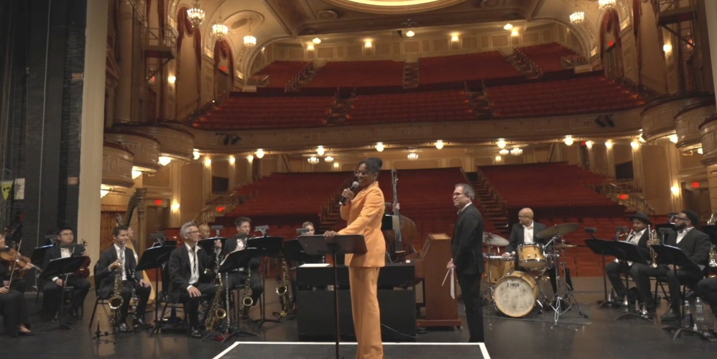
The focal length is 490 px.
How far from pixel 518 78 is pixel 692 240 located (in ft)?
52.7

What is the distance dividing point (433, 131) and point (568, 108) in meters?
4.64

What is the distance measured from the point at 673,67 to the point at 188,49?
17.5 meters

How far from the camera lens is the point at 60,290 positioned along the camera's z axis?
6.44 metres

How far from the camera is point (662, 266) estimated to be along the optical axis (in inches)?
220

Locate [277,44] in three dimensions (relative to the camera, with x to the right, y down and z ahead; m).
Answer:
(-4.31, -7.27, 26.53)

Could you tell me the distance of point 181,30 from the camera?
1882 centimetres

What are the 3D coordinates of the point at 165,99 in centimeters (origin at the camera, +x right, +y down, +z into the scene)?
(-674, -281, 1759)

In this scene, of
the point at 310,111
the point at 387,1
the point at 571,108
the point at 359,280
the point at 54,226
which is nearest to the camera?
the point at 359,280

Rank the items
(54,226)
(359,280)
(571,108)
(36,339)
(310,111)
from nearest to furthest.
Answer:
(359,280) → (36,339) → (54,226) → (571,108) → (310,111)

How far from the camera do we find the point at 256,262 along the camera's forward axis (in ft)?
20.5

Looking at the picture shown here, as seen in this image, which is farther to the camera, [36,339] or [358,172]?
[36,339]

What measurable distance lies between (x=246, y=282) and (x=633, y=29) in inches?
698

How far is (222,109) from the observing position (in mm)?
19090

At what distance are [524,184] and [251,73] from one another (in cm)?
1584

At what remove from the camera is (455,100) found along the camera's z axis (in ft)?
61.3

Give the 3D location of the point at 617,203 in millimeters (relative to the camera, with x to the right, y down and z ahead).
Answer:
(7071, 648, 13064)

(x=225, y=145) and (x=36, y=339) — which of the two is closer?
(x=36, y=339)

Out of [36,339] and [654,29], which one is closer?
[36,339]

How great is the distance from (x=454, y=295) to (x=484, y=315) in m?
1.01

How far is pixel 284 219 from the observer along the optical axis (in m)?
13.6

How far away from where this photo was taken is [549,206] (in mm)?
12773

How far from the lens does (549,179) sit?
50.1 feet
